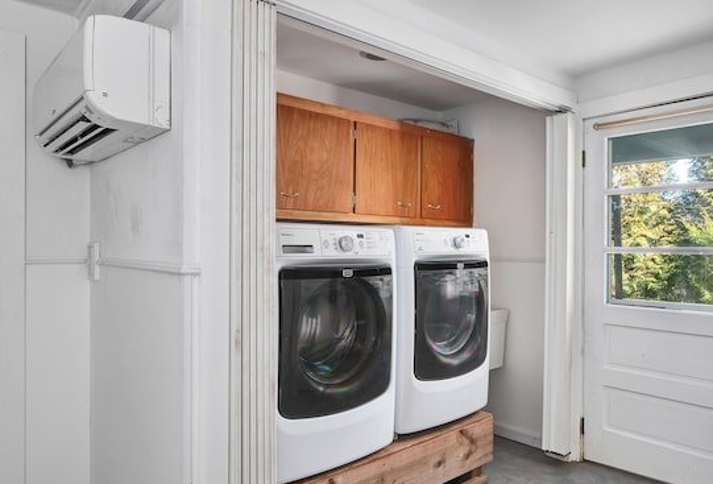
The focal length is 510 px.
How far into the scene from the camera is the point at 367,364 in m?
2.18

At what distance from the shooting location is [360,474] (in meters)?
2.10

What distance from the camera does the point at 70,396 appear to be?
2154 millimetres

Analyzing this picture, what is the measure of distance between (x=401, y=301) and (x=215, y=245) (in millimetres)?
1086

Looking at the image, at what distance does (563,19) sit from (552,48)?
36 cm

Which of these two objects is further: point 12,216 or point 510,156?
point 510,156

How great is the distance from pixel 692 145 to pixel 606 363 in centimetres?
129

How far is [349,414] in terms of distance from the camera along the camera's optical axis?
207 centimetres

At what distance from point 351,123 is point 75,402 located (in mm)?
1890

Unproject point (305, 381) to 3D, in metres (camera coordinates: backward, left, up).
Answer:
(-1.94, 0.20, -0.54)

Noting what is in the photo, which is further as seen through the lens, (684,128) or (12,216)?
(684,128)

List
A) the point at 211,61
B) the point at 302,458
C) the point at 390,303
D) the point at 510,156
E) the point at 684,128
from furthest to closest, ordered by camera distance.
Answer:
the point at 510,156
the point at 684,128
the point at 390,303
the point at 302,458
the point at 211,61

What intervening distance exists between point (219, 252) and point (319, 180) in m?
1.20

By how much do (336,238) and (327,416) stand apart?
0.72 metres

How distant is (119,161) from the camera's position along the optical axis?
193 centimetres

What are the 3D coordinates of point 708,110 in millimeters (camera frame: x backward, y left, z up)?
(-2593, -1797, 672)

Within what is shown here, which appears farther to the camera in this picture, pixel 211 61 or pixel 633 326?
pixel 633 326

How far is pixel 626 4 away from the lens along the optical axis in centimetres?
214

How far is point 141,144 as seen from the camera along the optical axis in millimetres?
1752

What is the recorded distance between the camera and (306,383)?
1947mm

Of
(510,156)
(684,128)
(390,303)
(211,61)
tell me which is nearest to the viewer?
(211,61)

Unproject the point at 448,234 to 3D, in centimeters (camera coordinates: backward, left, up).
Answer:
(-259, -47, 4)

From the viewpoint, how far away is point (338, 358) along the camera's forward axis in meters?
2.10
